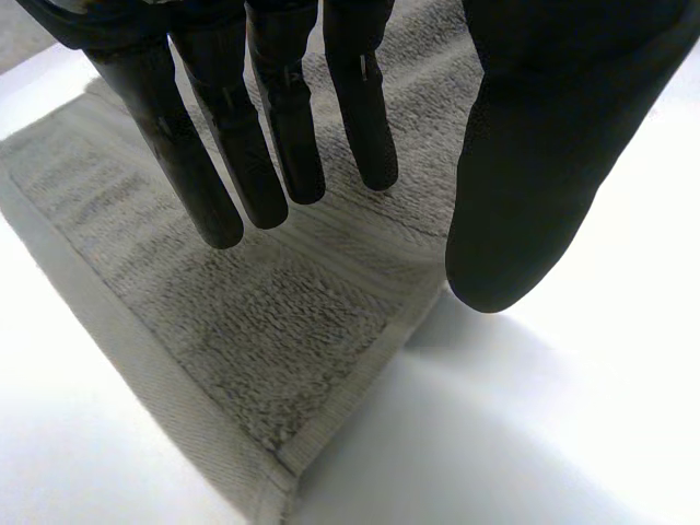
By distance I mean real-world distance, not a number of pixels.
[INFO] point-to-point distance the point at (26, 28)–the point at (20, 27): 0.7 cm
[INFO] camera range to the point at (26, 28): 59.9 cm
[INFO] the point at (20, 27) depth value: 59.4 cm
